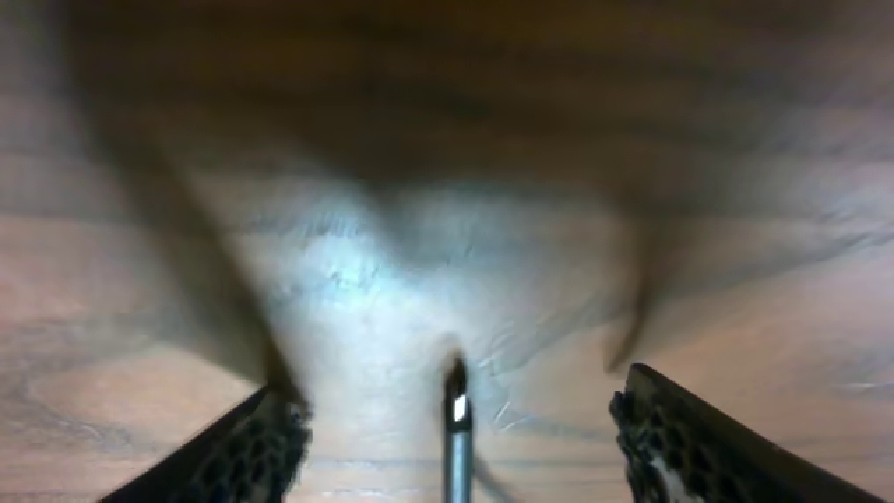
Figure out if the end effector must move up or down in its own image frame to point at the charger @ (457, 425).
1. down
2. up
1

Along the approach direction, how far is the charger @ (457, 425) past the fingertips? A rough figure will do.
0.01 metres

